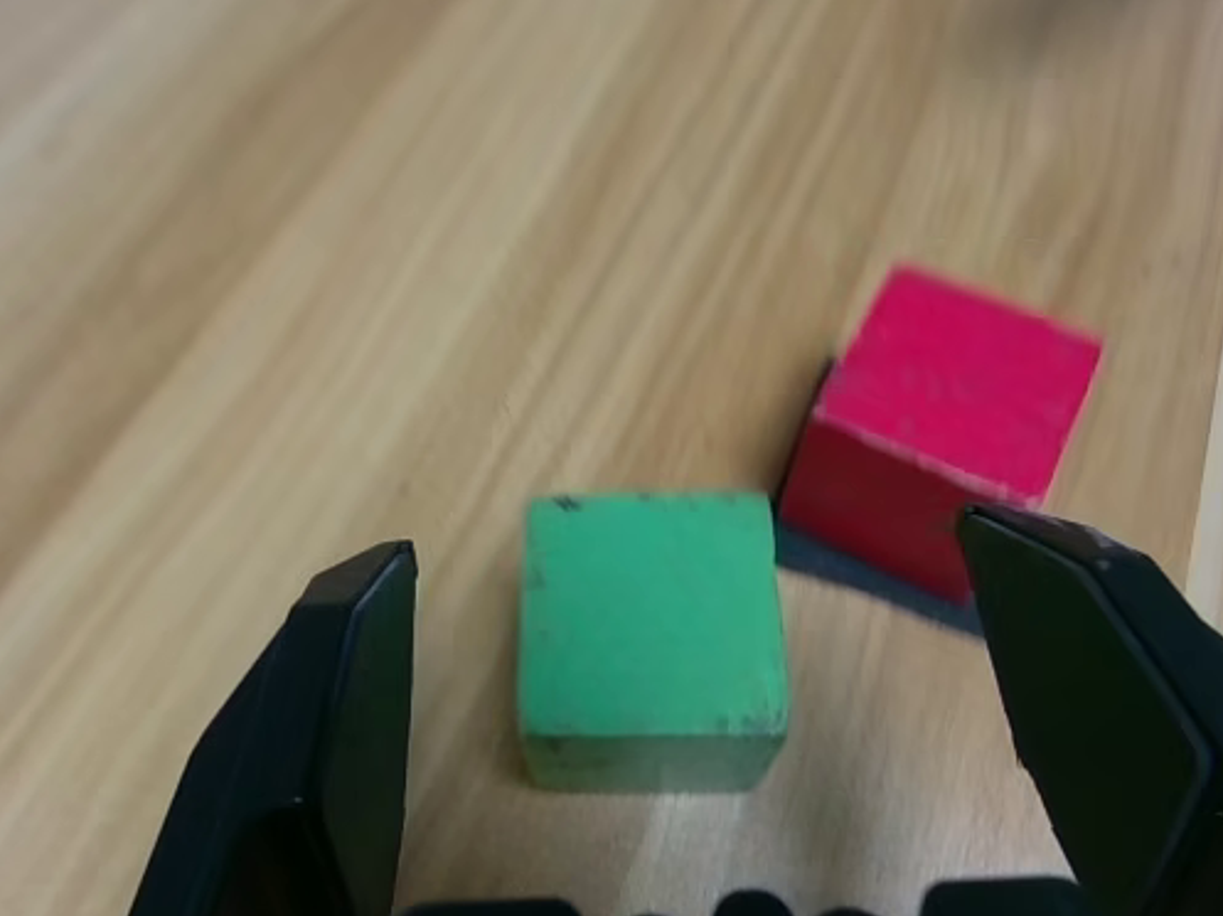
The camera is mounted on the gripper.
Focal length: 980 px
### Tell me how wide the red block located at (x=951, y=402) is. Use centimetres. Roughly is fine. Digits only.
4

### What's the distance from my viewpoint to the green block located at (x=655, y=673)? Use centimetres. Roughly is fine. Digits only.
14

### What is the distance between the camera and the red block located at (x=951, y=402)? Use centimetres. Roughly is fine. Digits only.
17

